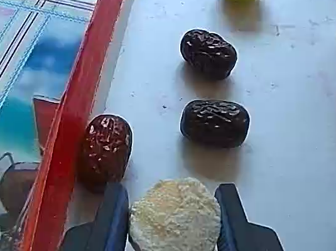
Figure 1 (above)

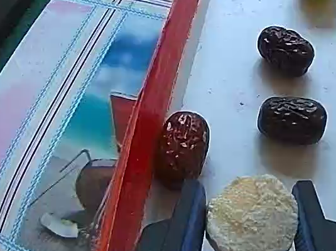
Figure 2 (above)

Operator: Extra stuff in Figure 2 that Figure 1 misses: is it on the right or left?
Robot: left
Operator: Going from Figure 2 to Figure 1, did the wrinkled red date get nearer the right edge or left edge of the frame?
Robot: left edge
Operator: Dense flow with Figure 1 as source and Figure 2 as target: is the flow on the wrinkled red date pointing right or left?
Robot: right
